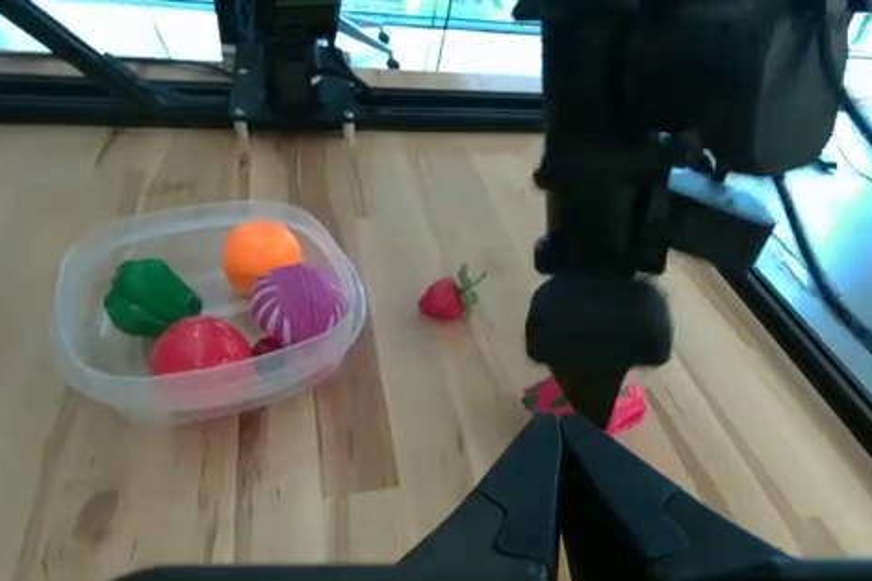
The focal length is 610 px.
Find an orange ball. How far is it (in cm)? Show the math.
Location: (262, 247)
Edge pixels: (225, 272), (288, 230)
Size in pixels = √((288 - 225)² + (272 - 230)²) = 76 px
Actual size ≈ 5.1 cm
Depth = focal length × actual size / size in pixels = 610 × 5.1 / 76 = 40.9 cm
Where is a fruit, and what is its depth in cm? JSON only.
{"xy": [201, 344], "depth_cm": 33.9}
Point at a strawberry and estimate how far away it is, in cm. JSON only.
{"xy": [448, 299], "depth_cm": 45.1}
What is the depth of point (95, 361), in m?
0.368
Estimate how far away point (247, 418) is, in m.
0.366
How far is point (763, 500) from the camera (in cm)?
38.1
